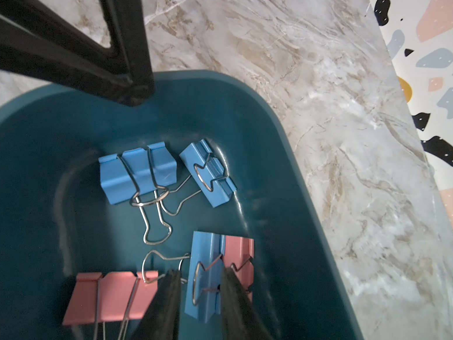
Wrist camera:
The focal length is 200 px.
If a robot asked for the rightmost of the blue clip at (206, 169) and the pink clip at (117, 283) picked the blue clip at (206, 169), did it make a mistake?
no

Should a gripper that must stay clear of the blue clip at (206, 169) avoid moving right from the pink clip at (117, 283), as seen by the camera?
yes

